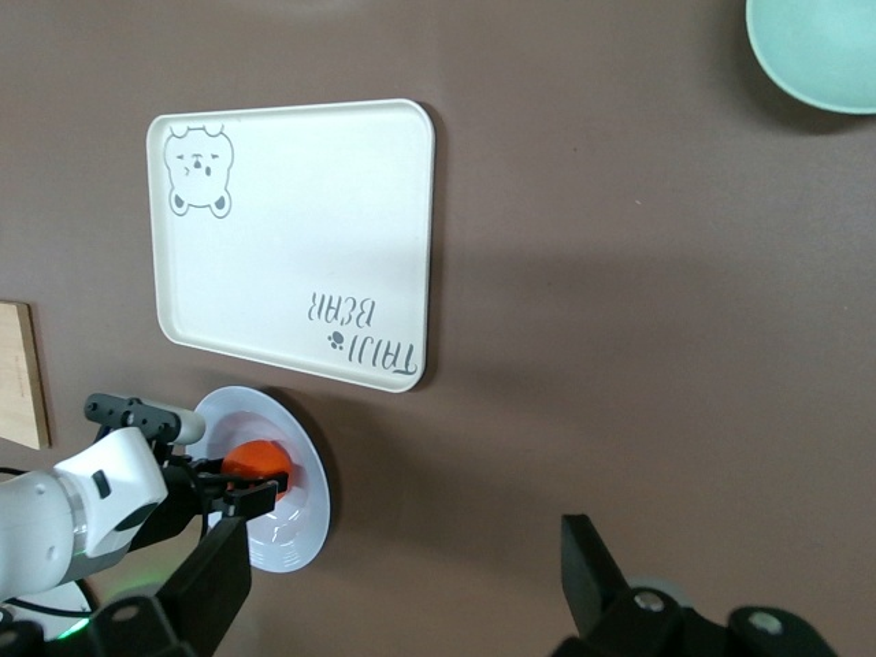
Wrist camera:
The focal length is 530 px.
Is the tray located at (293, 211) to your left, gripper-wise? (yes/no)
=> Yes
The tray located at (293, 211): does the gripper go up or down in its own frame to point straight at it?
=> Up
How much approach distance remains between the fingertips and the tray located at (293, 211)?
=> 39.5 cm
